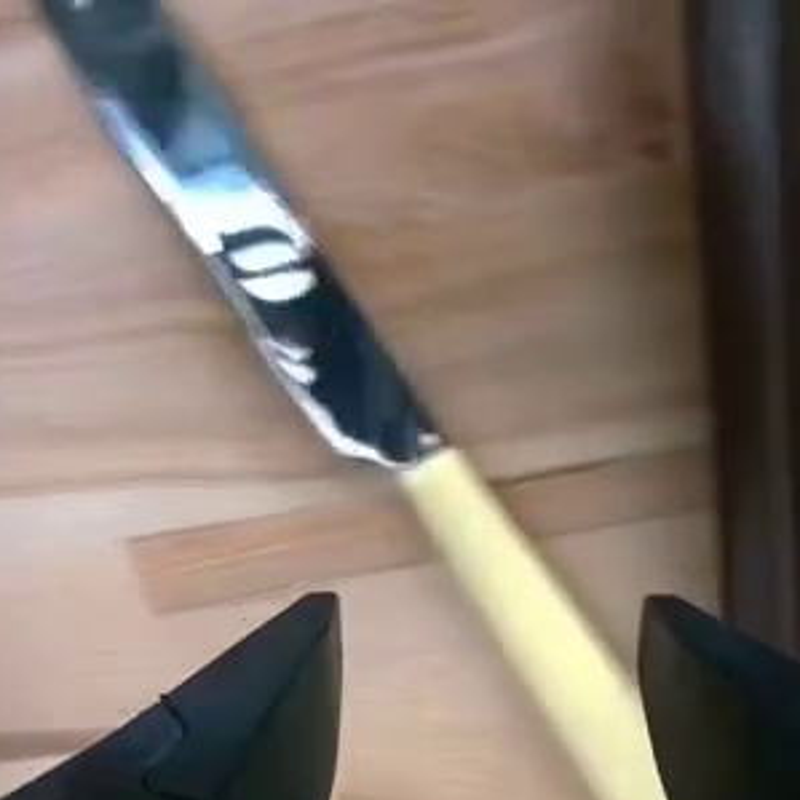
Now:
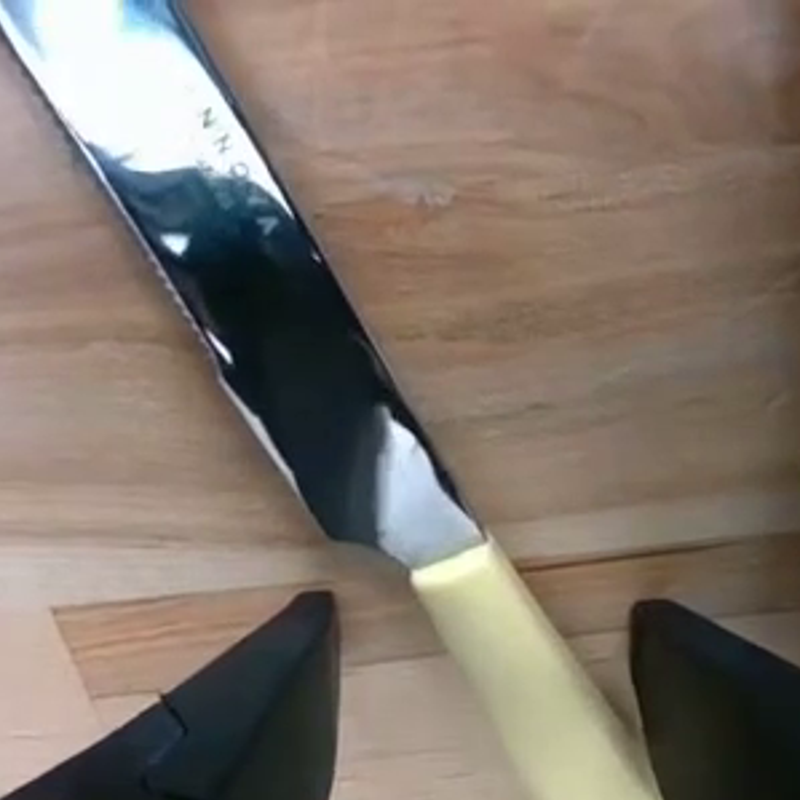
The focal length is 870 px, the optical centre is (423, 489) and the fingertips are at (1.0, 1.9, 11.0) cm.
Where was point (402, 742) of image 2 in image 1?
[404, 642]
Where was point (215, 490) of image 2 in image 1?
[250, 437]
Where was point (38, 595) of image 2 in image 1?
[118, 529]
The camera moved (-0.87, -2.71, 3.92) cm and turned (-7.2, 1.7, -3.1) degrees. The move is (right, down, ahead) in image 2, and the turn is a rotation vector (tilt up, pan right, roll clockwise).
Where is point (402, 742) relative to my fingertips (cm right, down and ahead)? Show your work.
Same point in image 1: (404, 642)
Lens distortion: small
Without the rotation = (404, 642) rotated by (7.2, -1.7, 3.1) degrees = (373, 529)
Disparity in y = 529 - 742 = -213 px
Pixels from centre = 529 - 489 = 40 px
Depth = (focal length · move down - pixels from centre · move ahead) / disparity = (870 · (-2.71) - 40 · 3.92) / (-213) = (-2357.7 - 156.8) / (-213) = -2514.5 / (-213) = 11.8 cm
Right of the camera = (x - centre x) · depth / focal length = (402 - 423) · 11.8 / 870 = -0.3 cm
Down from the camera = (y - centre y) · depth / focal length = (742 - 489) · 11.8 / 870 = 3.4 cm
From the fingertips = (right, down, depth) - fingertips = (-0.3, 3.4, 11.8) - (1.0, 1.9, 11.0) = (-1.3, 1.5, 0.8) cm
Is that point where the fingertips would close? maybe
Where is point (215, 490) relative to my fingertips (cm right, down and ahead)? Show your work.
Same point in image 1: (250, 437)
Lens distortion: small
Without the rotation = (250, 437) rotated by (7.2, -1.7, 3.1) degrees = (226, 315)
Disparity in y = 315 - 490 = -175 px
Pixels from centre = 315 - 489 = -174 px
Depth = (focal length · move down - pixels from centre · move ahead) / disparity = (870 · (-2.71) - (-174) · 3.92) / (-175) = (-2357.7 - (-682.08)) / (-175) = -1675.62 / (-175) = 9.6 cm
Right of the camera = (x - centre x) · depth / focal length = (215 - 423) · 9.6 / 870 = -2.3 cm
Down from the camera = (y - centre y) · depth / focal length = (490 - 489) · 9.6 / 870 = 0.0 cm
From the fingertips = (right, down, depth) - fingertips = (-2.3, 0.0, 9.6) - (1.0, 1.9, 11.0) = (-3.3, -1.9, -1.4) cm
Is that point where the fingertips would close? no
